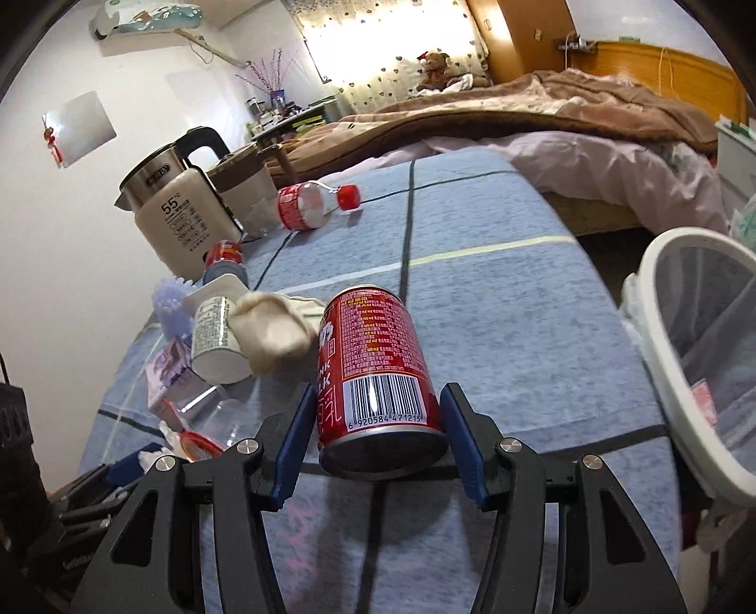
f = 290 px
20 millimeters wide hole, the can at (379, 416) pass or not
no
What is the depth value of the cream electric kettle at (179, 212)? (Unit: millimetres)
roughly 331 millimeters
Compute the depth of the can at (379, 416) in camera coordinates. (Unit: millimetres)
roughly 91 millimeters
